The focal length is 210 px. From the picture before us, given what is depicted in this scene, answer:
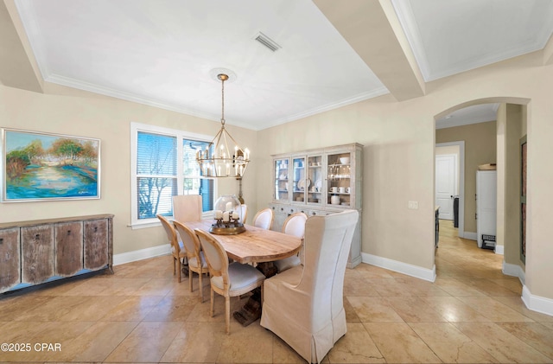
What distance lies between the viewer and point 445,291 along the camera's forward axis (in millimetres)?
2658

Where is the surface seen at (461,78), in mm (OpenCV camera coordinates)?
(2328, -1302, 2691)

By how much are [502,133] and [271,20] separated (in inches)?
182

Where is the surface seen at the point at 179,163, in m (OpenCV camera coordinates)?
(-1.91, -0.36, 4.21)

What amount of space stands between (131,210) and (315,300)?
3464mm

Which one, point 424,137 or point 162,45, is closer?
point 162,45

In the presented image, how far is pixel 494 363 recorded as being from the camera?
159 cm

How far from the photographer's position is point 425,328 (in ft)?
6.54

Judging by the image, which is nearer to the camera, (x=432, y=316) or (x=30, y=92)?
(x=432, y=316)

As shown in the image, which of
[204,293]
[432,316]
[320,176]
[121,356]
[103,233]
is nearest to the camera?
[121,356]

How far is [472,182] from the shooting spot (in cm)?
510

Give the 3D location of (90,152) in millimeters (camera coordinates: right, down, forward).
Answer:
(-2817, -444, 3242)

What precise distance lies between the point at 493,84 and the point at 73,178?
562cm

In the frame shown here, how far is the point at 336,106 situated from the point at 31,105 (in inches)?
178

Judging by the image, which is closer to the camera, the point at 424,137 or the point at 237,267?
the point at 237,267

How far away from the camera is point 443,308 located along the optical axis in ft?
7.57

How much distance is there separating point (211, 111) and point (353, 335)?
14.0ft

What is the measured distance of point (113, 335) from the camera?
6.22 feet

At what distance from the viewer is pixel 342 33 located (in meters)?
1.76

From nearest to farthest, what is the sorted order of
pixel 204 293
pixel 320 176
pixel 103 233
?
pixel 204 293 < pixel 103 233 < pixel 320 176

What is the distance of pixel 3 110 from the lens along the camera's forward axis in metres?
2.70

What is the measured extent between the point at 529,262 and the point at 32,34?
18.5 ft

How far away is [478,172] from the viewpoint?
4.57 meters
